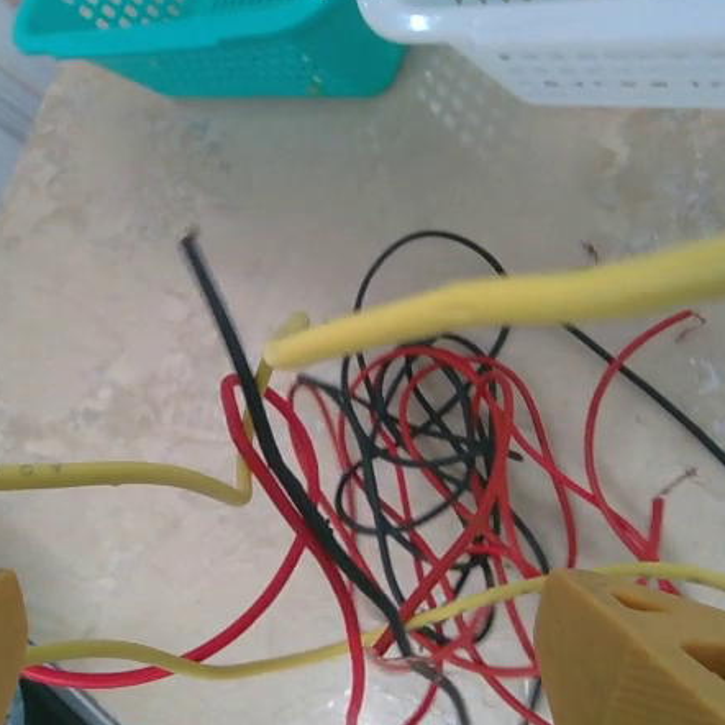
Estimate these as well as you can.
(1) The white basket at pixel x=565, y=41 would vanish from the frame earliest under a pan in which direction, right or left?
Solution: Left
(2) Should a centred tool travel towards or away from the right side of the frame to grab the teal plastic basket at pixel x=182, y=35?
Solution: Away from
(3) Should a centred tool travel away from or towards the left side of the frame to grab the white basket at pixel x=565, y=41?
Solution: Away from
